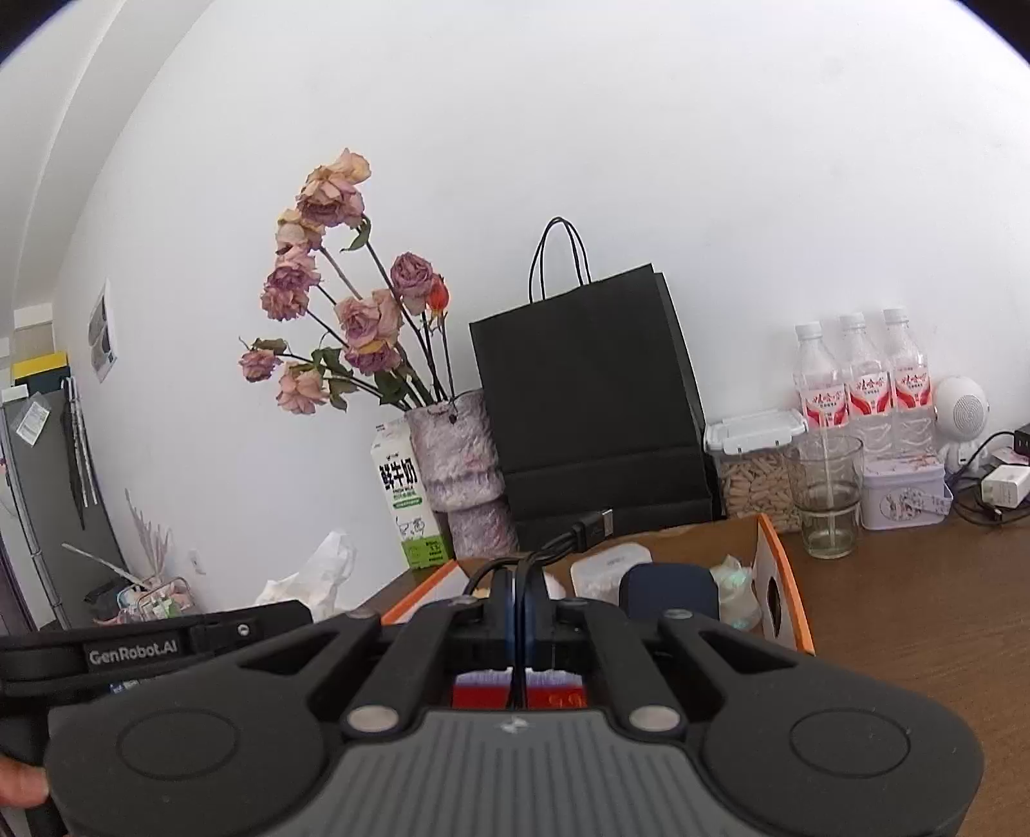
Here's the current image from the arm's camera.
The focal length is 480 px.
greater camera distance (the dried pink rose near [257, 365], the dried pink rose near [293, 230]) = dried pink rose near [257, 365]
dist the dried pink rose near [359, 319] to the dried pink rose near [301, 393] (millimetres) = 146
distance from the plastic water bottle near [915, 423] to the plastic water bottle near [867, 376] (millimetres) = 88
